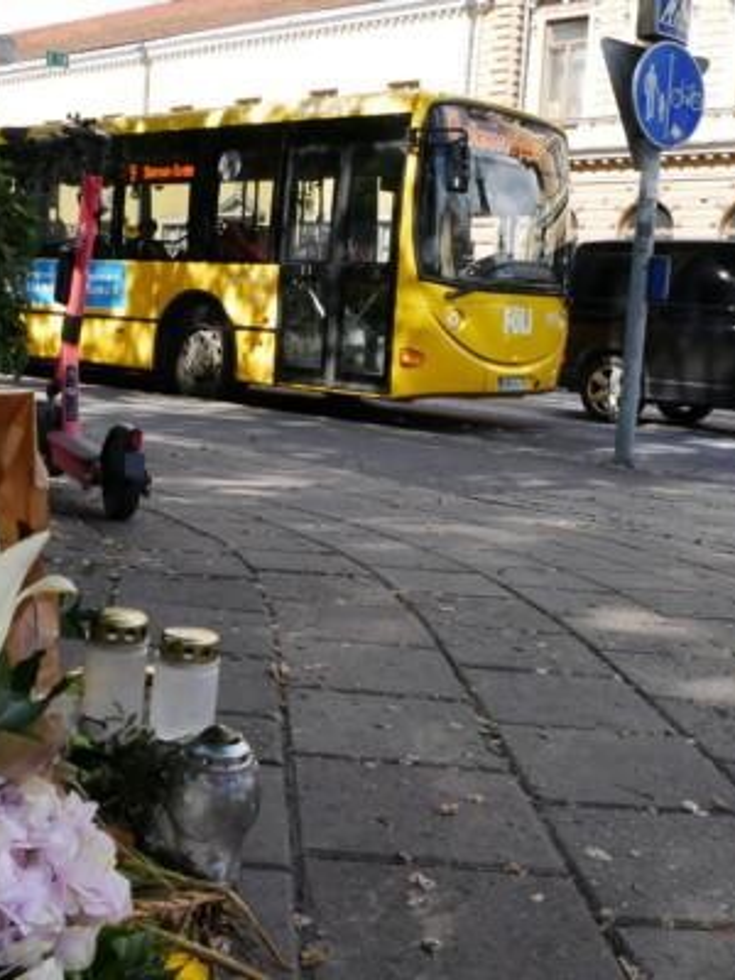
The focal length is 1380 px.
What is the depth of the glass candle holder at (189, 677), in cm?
211.1
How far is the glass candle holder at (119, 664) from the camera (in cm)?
213.3
